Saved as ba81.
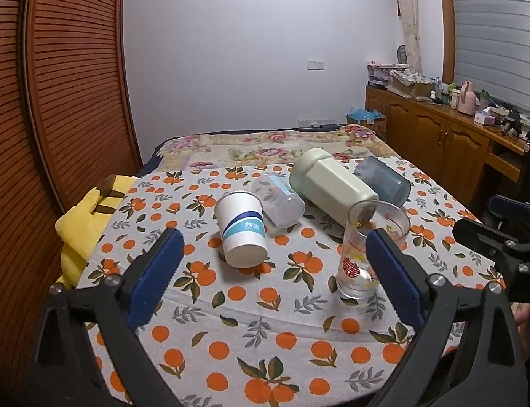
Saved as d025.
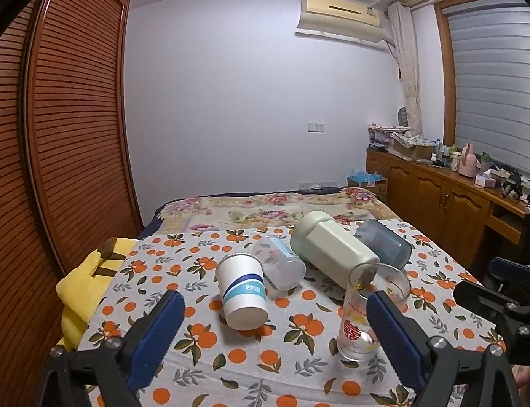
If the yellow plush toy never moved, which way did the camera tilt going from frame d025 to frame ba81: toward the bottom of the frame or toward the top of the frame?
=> Toward the bottom of the frame
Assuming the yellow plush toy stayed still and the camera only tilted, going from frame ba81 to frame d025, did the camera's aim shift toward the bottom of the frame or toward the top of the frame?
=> Toward the top of the frame
